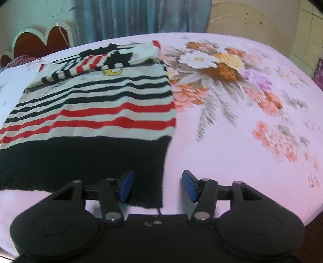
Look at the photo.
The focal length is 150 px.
I'm trying to figure out if the surface at [75, 88] or the sweater at [97, 113] is closer to the camera. Which? Tell me briefly. -> The sweater at [97, 113], it seems.
Please estimate how far the surface at [49, 134] lies from the sweater at [97, 113]. A rough figure will do. Tell me briefly. -> 0.09m
How far away from the viewer does the surface at [132, 136] sit? A rough figure will do. Answer in a sentence. -> It's 0.20m away.
